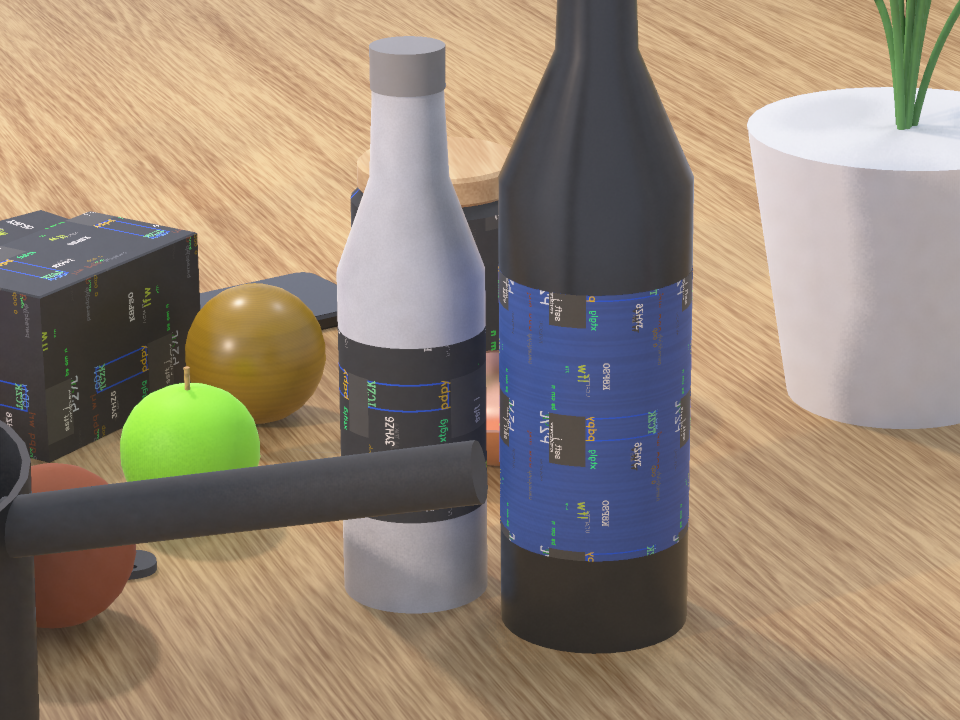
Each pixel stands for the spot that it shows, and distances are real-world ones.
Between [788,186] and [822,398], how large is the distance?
0.11 m

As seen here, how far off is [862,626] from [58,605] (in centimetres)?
32.3

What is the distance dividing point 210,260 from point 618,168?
0.58 meters

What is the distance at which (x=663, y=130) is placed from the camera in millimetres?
1159

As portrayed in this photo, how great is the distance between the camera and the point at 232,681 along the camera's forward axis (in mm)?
1185

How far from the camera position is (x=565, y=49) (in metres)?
1.15

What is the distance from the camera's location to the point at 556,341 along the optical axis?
45.87 inches

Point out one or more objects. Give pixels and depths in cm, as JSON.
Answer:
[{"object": "ball", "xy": [258, 349], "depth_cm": 140.9}, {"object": "bottle", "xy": [412, 337], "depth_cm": 120.3}]

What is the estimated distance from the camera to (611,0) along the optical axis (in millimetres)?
1140

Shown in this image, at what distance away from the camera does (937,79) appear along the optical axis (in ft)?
6.71

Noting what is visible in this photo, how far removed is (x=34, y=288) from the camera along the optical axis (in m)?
1.39

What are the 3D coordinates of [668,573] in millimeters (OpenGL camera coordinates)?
(75, -85, -1209)

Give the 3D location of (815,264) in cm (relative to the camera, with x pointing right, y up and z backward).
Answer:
(15.6, 4.4, -141.2)

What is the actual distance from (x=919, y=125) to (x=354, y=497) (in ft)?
1.67

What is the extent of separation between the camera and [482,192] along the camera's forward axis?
1488mm

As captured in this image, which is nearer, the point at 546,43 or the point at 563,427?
the point at 563,427

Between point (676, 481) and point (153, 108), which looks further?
point (153, 108)

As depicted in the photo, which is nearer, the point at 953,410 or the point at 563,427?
the point at 563,427
